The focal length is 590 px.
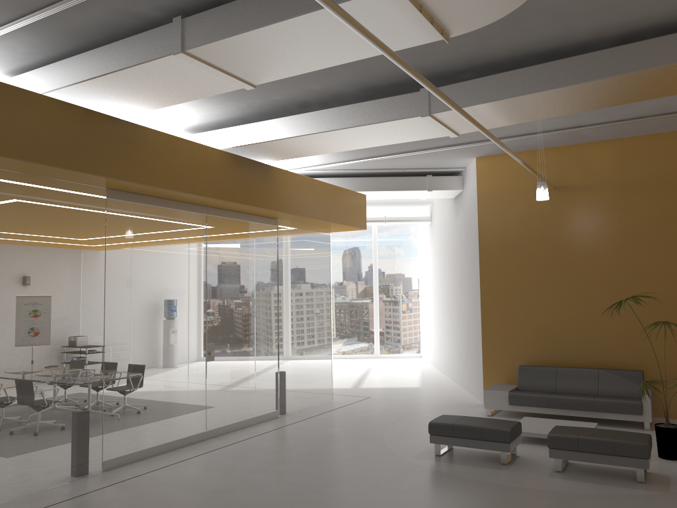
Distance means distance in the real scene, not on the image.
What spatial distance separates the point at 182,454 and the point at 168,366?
3.68 feet

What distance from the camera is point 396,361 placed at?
17.7 meters

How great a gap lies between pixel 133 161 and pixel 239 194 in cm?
188

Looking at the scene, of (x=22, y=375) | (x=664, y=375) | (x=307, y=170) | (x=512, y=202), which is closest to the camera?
(x=22, y=375)

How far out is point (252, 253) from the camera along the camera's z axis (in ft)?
30.5

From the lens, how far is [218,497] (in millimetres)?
5805

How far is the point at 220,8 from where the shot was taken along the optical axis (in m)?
4.90

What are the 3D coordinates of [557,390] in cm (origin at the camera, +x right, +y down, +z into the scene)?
(352, 220, 946)

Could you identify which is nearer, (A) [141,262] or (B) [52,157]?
(B) [52,157]

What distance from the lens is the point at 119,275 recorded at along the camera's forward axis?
7071 mm

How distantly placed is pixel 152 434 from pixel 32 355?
1.98 metres

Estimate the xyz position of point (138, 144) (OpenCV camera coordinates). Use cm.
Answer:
(-231, -126, 677)

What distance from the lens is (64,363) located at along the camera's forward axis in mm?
6368

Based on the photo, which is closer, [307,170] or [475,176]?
[475,176]

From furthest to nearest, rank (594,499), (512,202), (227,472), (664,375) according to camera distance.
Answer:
(512,202), (664,375), (227,472), (594,499)

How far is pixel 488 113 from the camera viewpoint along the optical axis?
264 inches

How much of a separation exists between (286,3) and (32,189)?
3470 mm

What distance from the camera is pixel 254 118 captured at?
8.30 m

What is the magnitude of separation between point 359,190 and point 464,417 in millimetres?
5847

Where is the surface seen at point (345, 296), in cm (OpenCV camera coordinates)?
(22, 134, 1876)

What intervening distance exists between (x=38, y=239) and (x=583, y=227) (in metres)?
8.17

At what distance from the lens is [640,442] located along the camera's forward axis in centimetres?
606
